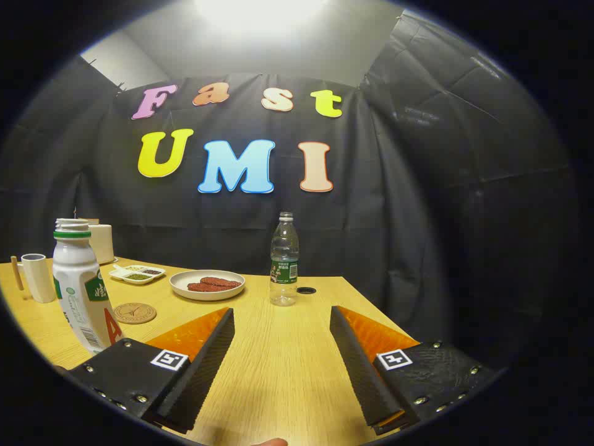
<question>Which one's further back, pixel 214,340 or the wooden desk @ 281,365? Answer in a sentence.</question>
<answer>The wooden desk @ 281,365 is further away.</answer>
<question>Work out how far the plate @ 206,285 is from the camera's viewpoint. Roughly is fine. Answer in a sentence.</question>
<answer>That's 0.47 m.</answer>
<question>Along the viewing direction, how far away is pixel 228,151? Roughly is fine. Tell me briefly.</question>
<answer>About 0.88 m from the camera.</answer>
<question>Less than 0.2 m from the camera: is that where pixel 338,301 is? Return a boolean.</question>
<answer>false</answer>
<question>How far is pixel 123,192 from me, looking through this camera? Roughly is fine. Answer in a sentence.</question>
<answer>Pixel 123,192 sits about 0.80 m away.</answer>
